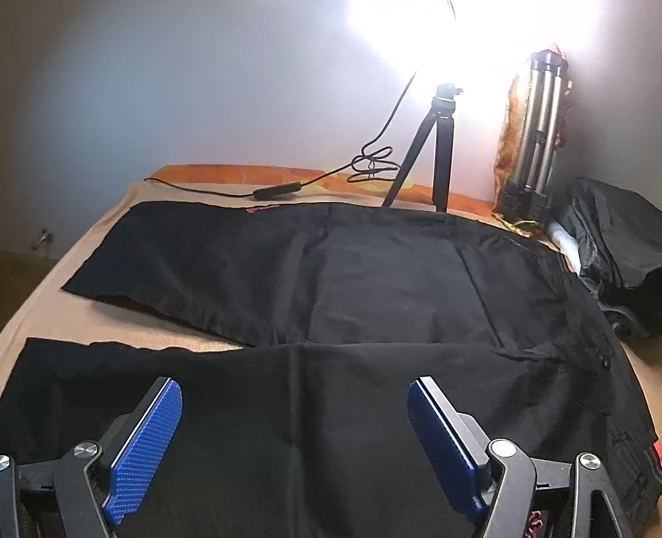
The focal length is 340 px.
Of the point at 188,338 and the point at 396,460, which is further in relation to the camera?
the point at 188,338

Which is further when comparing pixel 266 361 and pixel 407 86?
pixel 407 86

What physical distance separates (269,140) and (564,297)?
0.53 meters

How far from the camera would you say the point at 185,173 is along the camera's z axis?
0.58 m

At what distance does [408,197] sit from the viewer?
532 mm

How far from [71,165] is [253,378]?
76.0 cm

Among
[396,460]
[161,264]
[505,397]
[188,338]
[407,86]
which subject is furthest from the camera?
[407,86]

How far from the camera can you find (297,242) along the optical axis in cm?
39.5

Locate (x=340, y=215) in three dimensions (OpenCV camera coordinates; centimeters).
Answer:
(1.3, -7.0, 43.8)

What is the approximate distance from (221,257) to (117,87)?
0.48 m

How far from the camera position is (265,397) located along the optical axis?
22.9cm

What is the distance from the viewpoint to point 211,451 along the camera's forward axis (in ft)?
0.65

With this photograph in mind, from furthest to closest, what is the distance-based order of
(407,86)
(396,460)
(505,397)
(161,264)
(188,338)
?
(407,86) > (161,264) > (188,338) > (505,397) > (396,460)

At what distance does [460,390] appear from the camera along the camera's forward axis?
0.797 ft

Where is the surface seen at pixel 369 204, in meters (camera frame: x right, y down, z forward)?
(0.058, -0.097, 0.499)

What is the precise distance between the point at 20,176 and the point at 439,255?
1.06m

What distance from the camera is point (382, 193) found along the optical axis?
20.77 inches

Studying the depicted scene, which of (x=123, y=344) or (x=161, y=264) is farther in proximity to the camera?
(x=161, y=264)

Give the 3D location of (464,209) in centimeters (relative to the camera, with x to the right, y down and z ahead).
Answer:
(22.2, -10.0, 51.9)

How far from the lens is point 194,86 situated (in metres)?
0.51

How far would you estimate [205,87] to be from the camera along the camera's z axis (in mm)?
508

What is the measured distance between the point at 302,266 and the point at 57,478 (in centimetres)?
32.6

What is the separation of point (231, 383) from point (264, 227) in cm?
23.2
